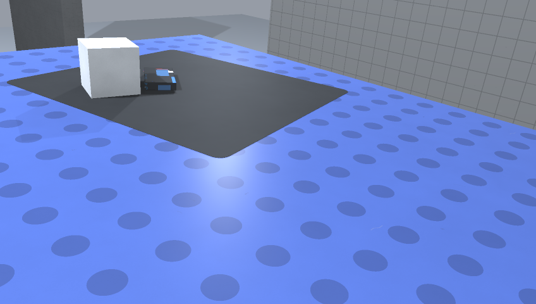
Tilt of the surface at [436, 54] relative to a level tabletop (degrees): 90
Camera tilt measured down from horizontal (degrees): 24
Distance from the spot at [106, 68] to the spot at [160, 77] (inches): 3.4
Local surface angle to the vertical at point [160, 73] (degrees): 90
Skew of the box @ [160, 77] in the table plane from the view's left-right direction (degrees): 75
